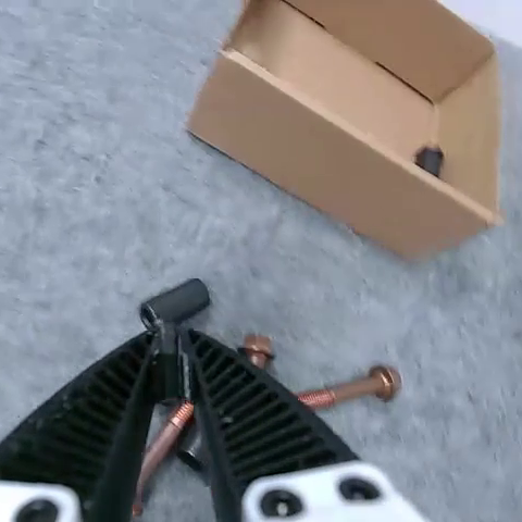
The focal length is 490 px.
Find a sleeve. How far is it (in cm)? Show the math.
Pixel: (175, 301)
Endpoints: (142, 321), (208, 290)
Size in the image = √((208 - 142)² + (321 - 290)²) = 73 px
Actual size ≈ 3.8 cm
Depth = focal length × actual size / size in the image = 490 × 3.8 / 73 = 25.5 cm
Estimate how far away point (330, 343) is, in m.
0.28
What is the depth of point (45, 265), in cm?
25.4
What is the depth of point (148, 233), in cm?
28.0
